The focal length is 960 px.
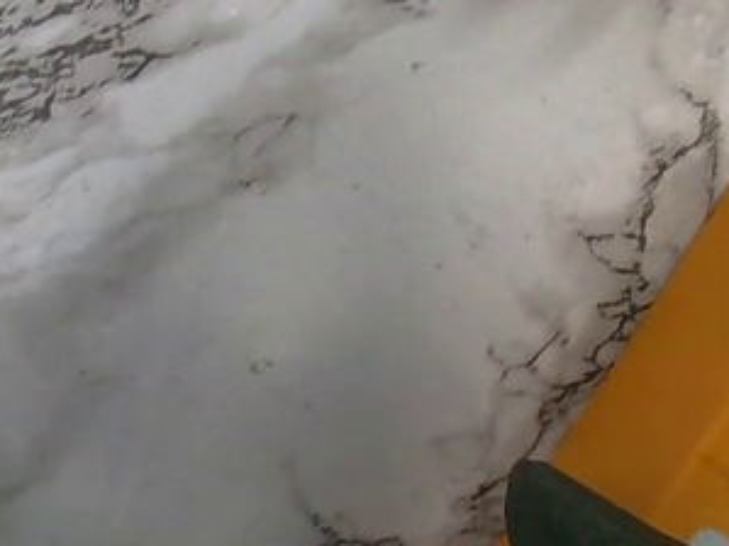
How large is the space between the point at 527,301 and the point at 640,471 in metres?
0.034

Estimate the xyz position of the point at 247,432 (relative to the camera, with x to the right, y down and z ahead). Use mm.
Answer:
(-20, 27, 156)

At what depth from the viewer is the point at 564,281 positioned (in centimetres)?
16.6

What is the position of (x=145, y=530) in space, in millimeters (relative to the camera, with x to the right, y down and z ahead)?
(-37, 43, 154)

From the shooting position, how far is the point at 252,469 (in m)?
0.157

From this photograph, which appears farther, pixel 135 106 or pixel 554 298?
pixel 554 298

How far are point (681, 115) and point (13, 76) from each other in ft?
0.354

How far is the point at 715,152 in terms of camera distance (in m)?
0.170

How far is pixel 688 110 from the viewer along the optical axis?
0.549 ft

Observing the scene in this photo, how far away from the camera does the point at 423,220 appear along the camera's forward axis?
159 mm

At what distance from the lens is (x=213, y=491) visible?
0.156 meters

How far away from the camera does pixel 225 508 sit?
0.157 metres

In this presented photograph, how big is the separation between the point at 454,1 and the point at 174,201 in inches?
2.12

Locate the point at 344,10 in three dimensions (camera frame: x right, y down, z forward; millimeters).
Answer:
(-3, -40, 152)

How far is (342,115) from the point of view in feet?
0.504

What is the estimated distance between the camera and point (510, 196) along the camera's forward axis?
0.162 metres

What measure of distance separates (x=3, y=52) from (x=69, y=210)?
25mm

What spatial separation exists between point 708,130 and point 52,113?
0.108 m
